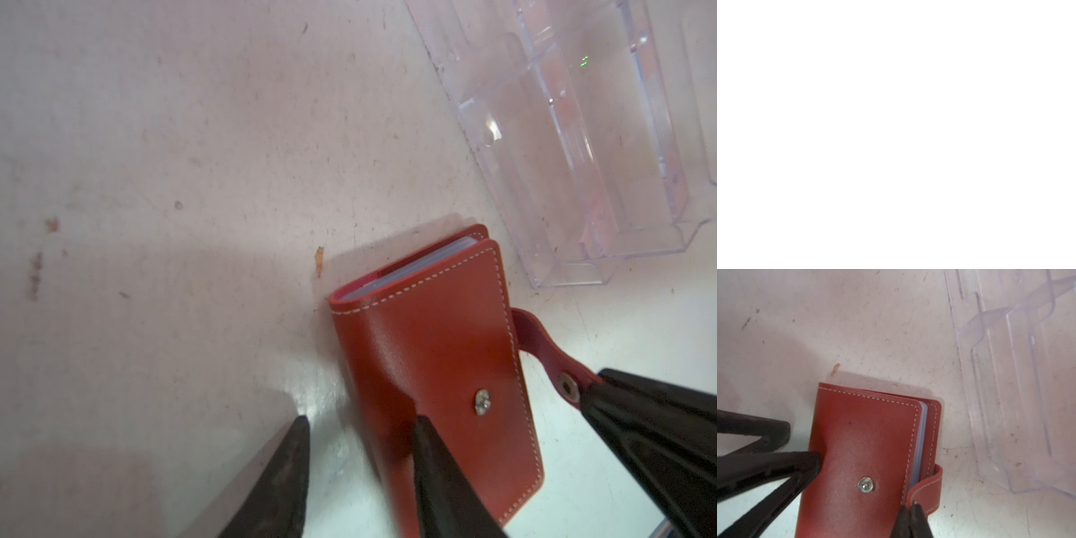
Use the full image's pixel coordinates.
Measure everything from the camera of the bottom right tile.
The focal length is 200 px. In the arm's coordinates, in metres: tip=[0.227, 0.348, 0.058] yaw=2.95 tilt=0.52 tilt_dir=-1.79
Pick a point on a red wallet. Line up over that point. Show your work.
Red wallet: pixel (862, 471)
Going straight down, the gripper lands at: (904, 495)
Gap right in the image: about -0.025 m
Gap up in the image: about 0.012 m
Image right, in the arm's axes = (cos(yaw), sin(yaw)) = (cos(2.95), sin(2.95)) = (-0.982, 0.190)
Image up, in the arm's axes = (-sin(yaw), cos(yaw)) = (-0.190, -0.982)
Move = gap right * image right + gap up * image up = -0.025 * (-0.982, 0.190) + 0.012 * (-0.190, -0.982) = (0.022, -0.017) m
Target = tip + move = (0.227, 0.348) + (0.022, -0.017) = (0.249, 0.331) m
Distance to move = sqrt(0.022^2 + (-0.017)^2) = 0.028 m
Lined up already (within 0.02 m)? 0.028 >= 0.02, so no
